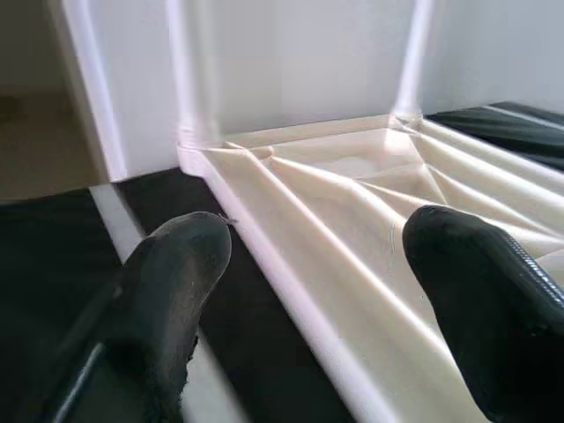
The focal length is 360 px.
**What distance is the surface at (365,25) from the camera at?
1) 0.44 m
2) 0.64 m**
1)

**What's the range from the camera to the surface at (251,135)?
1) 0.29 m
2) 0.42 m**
2)

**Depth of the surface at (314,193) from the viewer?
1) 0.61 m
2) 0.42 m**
2)

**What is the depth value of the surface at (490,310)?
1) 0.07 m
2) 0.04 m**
1)

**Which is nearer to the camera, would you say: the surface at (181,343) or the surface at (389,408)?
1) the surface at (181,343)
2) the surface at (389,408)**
1)

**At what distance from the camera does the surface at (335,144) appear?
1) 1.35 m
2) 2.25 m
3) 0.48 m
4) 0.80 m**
3)

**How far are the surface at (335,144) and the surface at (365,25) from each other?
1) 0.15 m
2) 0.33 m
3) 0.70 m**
1)

